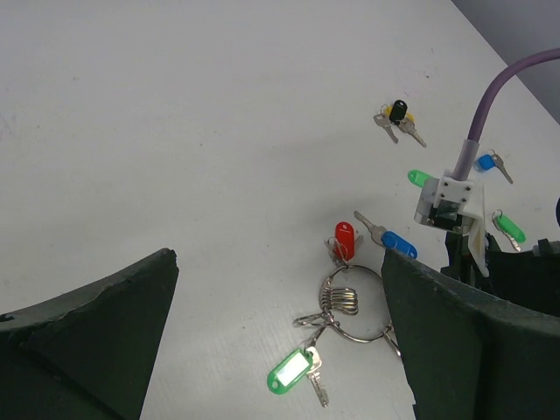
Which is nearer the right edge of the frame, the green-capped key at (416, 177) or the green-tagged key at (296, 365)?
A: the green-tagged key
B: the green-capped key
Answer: B: the green-capped key
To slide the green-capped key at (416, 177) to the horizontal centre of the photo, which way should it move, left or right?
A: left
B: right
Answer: A: left
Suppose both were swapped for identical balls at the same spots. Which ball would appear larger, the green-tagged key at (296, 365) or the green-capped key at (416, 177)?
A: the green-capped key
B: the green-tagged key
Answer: B: the green-tagged key
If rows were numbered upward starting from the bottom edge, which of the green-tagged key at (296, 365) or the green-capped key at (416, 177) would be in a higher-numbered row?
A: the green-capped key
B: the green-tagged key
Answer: A: the green-capped key
